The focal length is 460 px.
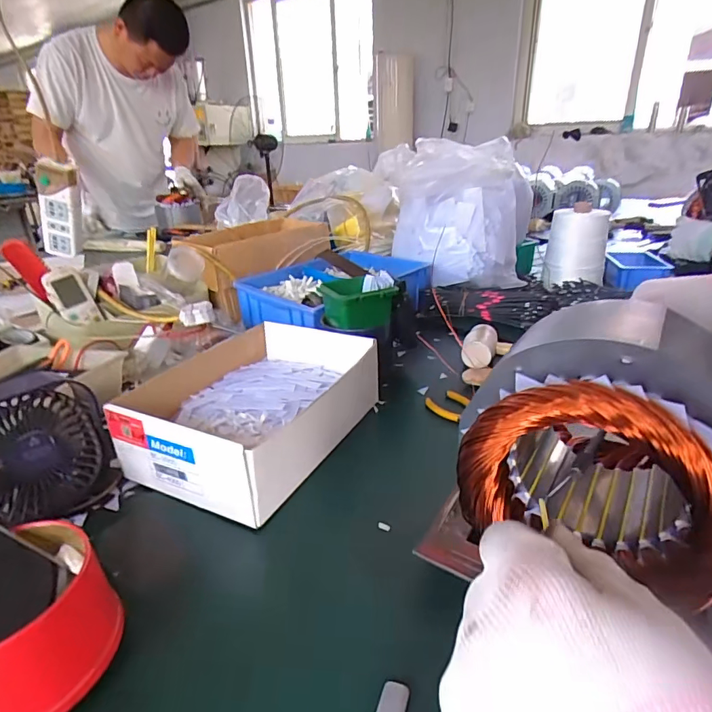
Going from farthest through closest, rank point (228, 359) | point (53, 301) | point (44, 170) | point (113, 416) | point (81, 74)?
point (81, 74) > point (44, 170) > point (53, 301) > point (228, 359) > point (113, 416)

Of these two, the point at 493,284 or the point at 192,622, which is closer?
the point at 192,622

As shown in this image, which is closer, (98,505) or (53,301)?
(98,505)

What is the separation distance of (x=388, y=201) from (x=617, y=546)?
100.9 cm

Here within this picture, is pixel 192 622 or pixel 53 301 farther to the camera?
pixel 53 301

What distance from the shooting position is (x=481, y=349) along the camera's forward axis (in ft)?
2.040

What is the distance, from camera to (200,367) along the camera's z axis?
54.3 cm

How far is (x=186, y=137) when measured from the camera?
7.043ft

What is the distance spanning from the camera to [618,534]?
10.08 inches

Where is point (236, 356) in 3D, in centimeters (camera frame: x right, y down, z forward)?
(-15.1, 0.0, 58.6)

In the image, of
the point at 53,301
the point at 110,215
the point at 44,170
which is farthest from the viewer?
the point at 110,215

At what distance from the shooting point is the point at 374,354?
0.525m

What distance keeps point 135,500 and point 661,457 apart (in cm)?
41.9

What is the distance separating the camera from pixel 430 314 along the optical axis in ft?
2.713

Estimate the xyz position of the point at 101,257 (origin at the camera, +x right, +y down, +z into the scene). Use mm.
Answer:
(-820, -318, 1498)

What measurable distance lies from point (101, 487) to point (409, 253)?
665mm

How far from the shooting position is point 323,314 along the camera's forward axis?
63.5cm

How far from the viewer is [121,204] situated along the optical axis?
70.12 inches

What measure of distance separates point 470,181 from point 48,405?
2.332 ft

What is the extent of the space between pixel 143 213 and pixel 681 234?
5.798 ft

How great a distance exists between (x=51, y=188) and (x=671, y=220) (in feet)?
8.589

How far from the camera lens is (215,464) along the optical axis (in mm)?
375

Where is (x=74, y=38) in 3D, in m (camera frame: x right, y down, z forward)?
(-0.938, -1.058, 1.548)
